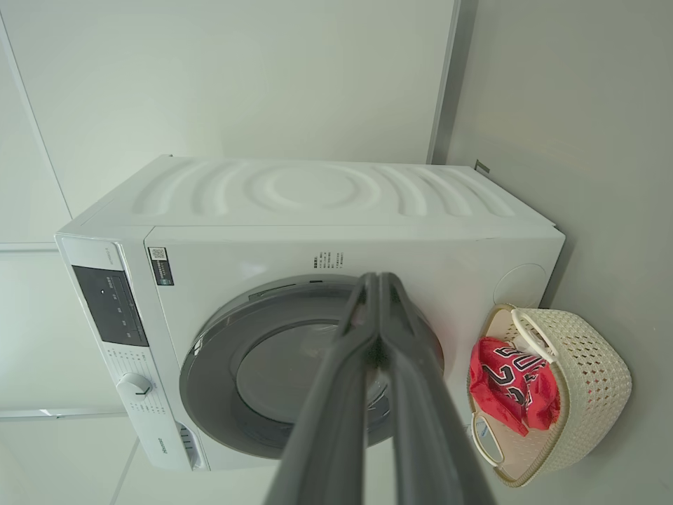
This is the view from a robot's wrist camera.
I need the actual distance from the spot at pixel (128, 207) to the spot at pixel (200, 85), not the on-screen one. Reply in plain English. The 3D distance between the spot at pixel (128, 207) and the spot at pixel (200, 85) comes to 55.5 cm.
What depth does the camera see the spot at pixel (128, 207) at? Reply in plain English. Along the camera's viewing axis, the spot at pixel (128, 207) is 60.7 cm out.
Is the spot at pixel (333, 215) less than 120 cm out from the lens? Yes
